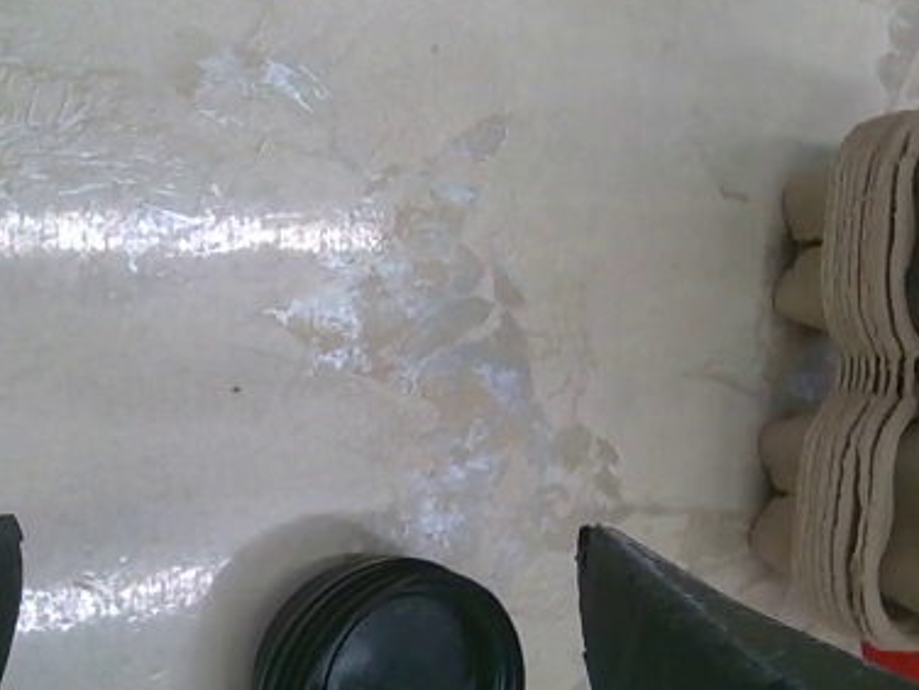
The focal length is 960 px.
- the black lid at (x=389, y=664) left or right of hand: right
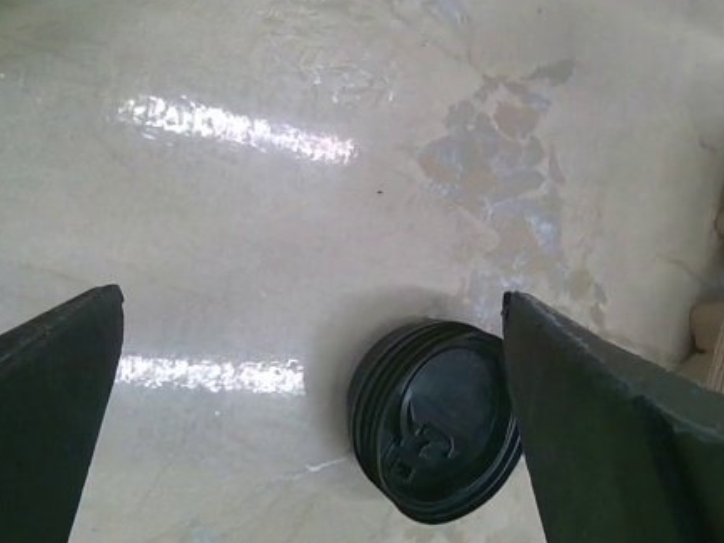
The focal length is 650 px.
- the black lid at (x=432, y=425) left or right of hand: right
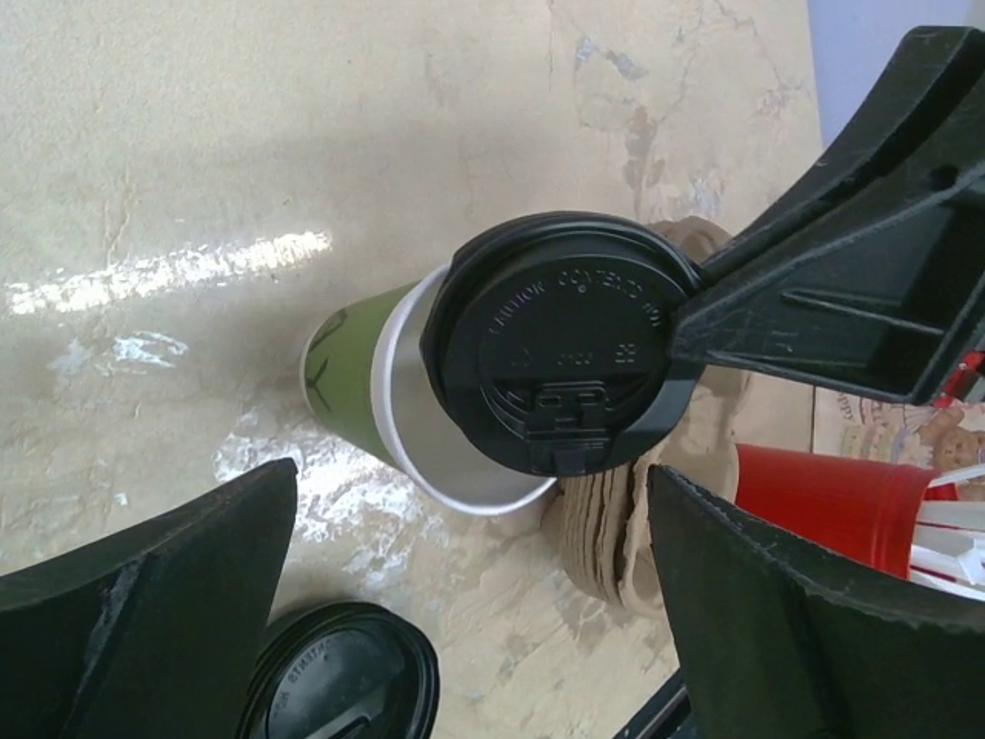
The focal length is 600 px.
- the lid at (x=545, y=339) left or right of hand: right
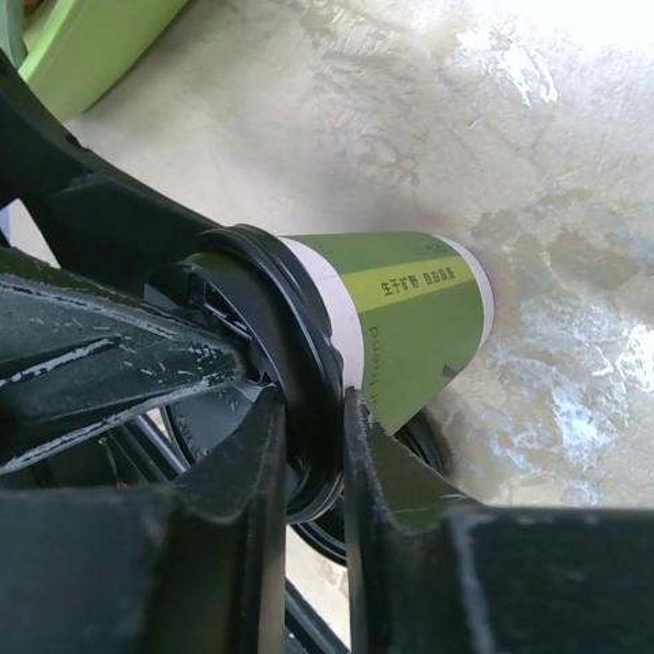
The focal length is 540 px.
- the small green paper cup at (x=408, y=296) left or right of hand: right
